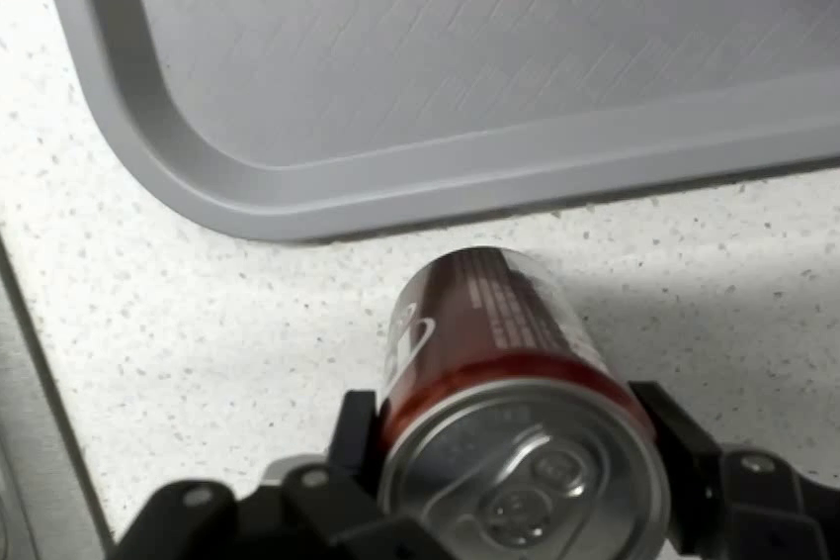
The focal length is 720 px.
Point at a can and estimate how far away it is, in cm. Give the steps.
Position in the image: (525, 466)
Edges: (381, 419), (648, 419)
Size in the image = 648 - 381 = 267 px
Actual size ~ 5.0 cm
Distance = focal length * actual size / size in the image = 720 * 5.0 / 267 = 13.5 cm
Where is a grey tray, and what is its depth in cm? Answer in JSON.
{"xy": [309, 117], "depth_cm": 22.4}
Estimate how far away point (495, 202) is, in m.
0.214
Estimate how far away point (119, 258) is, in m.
0.255
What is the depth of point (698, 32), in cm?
20.1
